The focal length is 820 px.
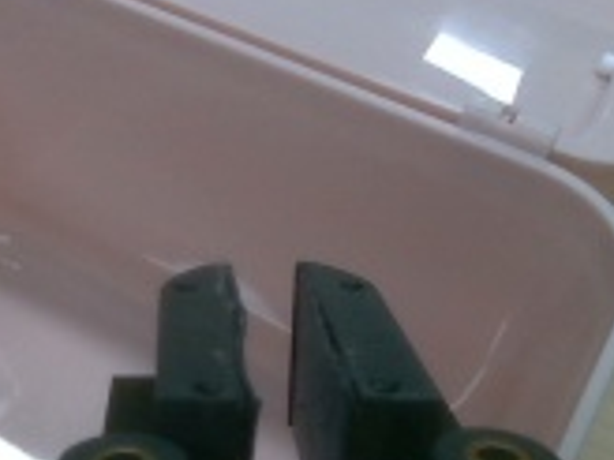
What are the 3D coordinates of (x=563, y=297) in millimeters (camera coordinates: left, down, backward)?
(-54, 15, -185)

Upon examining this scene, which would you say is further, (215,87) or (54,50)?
(54,50)

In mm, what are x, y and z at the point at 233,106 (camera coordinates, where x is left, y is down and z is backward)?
(18, -30, -200)

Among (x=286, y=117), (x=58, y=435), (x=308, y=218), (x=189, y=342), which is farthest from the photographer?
(x=58, y=435)

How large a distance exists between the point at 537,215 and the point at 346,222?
0.155ft

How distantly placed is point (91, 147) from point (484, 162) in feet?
0.396

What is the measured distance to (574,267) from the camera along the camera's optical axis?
0.590 feet

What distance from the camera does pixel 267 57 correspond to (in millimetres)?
187

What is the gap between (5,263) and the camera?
0.294 m

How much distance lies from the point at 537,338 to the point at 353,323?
0.384ft

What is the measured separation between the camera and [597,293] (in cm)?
17.4

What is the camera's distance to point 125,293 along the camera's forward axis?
28.8 cm

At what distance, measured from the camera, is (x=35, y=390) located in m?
0.264

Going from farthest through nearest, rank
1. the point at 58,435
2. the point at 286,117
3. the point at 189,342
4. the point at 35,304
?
the point at 35,304, the point at 58,435, the point at 286,117, the point at 189,342

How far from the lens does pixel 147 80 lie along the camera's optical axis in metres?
0.209

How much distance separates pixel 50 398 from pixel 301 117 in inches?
5.47

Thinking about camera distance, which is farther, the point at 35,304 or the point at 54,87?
the point at 35,304

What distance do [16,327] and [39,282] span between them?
2.0cm

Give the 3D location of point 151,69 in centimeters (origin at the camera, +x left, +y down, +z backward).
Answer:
(4.0, -4.1, -20.7)

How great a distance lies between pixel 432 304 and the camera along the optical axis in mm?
215

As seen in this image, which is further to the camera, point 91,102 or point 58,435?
point 58,435

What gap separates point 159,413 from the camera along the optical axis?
0.241ft

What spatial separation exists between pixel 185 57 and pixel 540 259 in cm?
9.4
